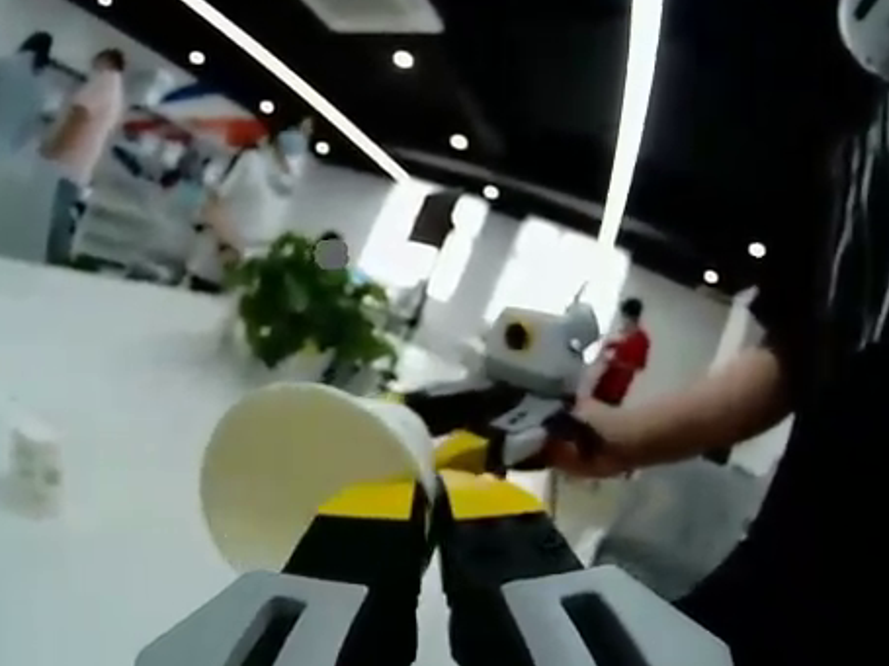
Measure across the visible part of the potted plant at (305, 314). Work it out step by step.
Physical size ≈ 40.3 cm
Opposite edges: (235, 266), (390, 372)
Apparent size = sqrt((390 - 235)^2 + (372 - 266)^2) = 188 px
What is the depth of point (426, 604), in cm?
36.5
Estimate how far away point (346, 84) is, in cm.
432.6
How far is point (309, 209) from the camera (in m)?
6.427
